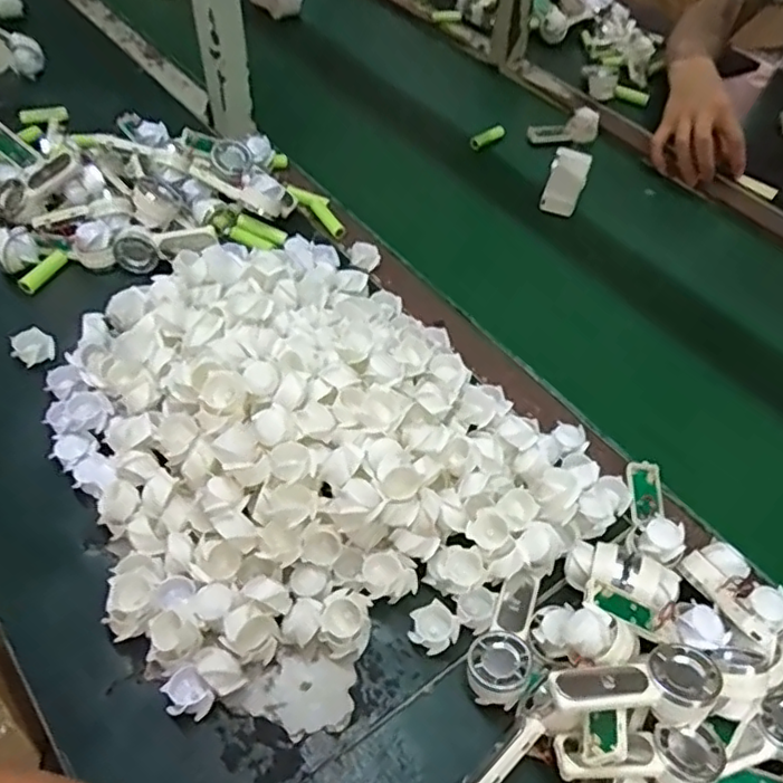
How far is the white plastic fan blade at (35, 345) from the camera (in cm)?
55.7
